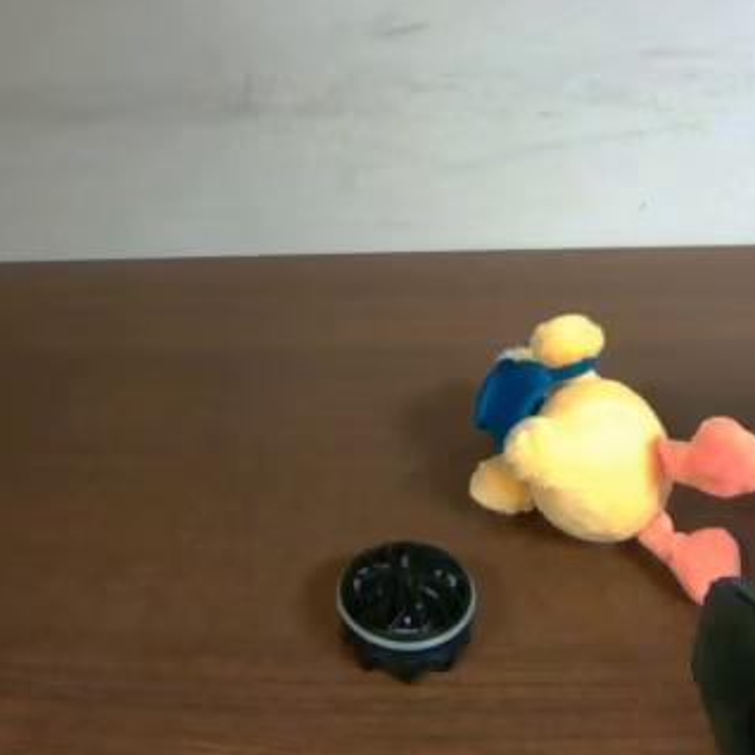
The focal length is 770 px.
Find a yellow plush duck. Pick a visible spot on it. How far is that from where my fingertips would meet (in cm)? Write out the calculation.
Where the fingertips would meet: pixel (330, 623), depth ~ 9.5 cm
Yellow plush duck: pixel (589, 464), depth ~ 30.5 cm
Forward = object depth - fingertip depth = 30.5 - 9.5 = 21.0 cm
Right of the fingertips ~ 10.1 cm
Down from the fingertips ~ 1.1 cm
Total distance = sqrt(forward**2 + right**2 + down**2) = sqrt(21.0**2 + 10.1**2 + 1.1**2) = 23.3 cm
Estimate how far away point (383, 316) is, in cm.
53.2
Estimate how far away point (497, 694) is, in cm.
27.4
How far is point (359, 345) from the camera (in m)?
0.501
